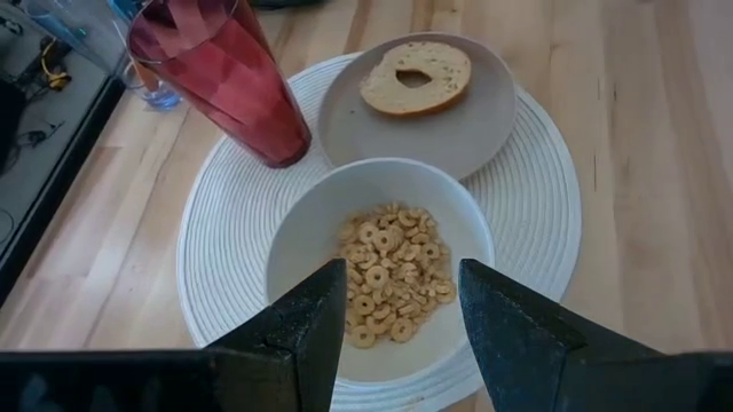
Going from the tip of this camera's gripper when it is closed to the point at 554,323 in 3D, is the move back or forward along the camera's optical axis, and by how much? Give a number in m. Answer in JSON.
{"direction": "back", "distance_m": 0.043}

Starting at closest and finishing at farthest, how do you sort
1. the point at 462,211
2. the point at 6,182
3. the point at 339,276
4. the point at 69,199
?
the point at 339,276, the point at 462,211, the point at 69,199, the point at 6,182

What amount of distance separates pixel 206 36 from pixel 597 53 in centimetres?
35.1

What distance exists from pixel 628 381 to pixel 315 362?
50mm

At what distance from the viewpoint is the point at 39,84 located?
86.59 inches

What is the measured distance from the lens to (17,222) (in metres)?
0.425

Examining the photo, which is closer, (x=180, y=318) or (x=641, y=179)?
(x=641, y=179)

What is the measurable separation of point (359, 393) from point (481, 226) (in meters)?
0.151

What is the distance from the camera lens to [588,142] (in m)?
0.308

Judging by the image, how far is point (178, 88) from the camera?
0.879 ft

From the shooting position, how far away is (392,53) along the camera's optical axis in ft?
1.252

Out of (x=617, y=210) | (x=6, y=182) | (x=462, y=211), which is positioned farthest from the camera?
(x=6, y=182)

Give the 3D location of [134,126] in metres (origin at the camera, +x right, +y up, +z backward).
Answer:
(-0.304, 0.107, -0.475)

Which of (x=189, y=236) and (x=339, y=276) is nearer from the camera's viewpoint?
(x=339, y=276)

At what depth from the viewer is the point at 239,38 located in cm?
25.3

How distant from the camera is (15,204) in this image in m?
1.784

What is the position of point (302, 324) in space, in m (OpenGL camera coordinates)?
(-0.012, -0.021, -0.067)

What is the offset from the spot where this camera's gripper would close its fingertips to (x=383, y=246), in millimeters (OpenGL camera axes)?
(0, -9, -164)

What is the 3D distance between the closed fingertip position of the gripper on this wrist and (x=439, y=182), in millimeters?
153

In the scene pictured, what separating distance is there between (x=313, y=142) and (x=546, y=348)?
348mm

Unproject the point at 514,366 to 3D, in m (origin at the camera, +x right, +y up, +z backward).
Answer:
(0.029, -0.031, -0.073)

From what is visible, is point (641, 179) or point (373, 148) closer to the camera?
point (641, 179)

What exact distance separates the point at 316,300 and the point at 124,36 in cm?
44.9

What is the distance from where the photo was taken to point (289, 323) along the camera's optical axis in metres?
0.067

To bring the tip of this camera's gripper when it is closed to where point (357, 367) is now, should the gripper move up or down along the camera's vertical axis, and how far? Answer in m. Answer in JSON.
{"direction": "down", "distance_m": 0.084}

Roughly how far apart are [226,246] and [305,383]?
319 millimetres

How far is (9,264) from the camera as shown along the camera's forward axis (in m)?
0.410
